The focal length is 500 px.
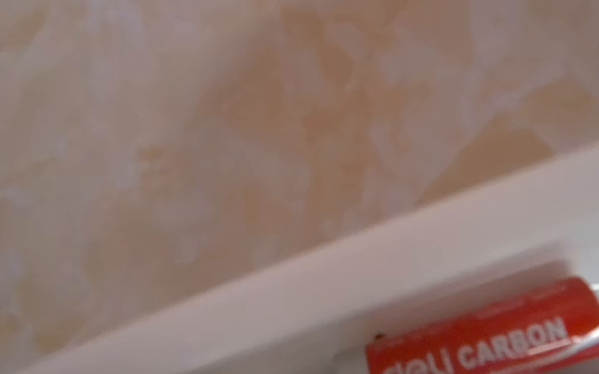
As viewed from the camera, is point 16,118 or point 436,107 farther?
point 16,118

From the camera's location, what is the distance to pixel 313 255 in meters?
0.11

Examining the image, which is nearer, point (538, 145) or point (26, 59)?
point (538, 145)

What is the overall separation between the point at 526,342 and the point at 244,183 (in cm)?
6.7

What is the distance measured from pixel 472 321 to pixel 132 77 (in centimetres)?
9.4

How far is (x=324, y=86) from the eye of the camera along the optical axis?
115 mm

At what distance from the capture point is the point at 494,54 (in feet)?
0.35

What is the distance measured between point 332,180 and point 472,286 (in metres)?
0.04

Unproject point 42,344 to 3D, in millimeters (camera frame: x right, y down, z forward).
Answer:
(-62, 36, 122)

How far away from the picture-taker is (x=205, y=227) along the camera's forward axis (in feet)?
0.38

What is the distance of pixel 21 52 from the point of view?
13.4 centimetres

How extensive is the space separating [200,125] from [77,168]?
0.109ft

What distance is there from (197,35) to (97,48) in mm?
26

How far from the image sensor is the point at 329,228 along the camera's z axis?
11.0 centimetres

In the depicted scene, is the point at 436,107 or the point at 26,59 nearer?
the point at 436,107

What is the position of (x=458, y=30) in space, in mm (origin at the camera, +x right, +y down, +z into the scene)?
(35, -31, 110)

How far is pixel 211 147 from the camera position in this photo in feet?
0.39

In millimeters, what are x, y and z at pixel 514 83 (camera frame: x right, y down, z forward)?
(46, -20, 105)

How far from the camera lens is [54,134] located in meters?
0.13

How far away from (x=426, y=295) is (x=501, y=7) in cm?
6.0

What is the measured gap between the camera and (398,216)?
0.11 m
